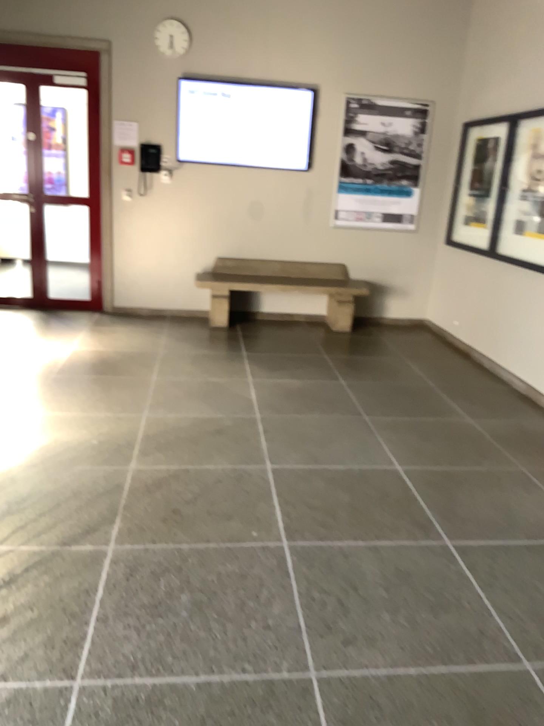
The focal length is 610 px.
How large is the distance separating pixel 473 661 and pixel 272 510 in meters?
1.05

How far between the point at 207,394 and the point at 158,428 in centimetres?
64

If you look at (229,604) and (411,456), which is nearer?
(229,604)

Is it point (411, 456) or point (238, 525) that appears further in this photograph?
point (411, 456)

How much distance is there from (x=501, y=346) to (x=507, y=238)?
850 millimetres

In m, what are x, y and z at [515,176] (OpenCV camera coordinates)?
(1.89, -1.44, 4.75)

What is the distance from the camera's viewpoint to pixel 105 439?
331 cm

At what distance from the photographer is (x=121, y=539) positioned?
2.44 metres

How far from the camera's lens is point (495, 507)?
9.45 feet

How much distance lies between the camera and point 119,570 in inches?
88.9

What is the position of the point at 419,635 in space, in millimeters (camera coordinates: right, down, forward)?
(486, 912, 2029)

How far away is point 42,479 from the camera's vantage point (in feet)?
9.39

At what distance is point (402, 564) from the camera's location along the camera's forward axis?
7.86ft

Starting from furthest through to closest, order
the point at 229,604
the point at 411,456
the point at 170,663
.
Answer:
the point at 411,456, the point at 229,604, the point at 170,663

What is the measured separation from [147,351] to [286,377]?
1.19m

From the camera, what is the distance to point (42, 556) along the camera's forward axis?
2.32 meters

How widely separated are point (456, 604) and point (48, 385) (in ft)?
9.47

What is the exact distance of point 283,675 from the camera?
183cm

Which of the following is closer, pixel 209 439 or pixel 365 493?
pixel 365 493

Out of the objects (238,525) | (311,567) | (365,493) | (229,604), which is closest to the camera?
(229,604)

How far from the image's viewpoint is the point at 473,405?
4234mm

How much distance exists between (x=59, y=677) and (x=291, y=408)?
236 centimetres

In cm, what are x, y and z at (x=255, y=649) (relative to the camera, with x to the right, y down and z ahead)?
(-6, 91, 192)
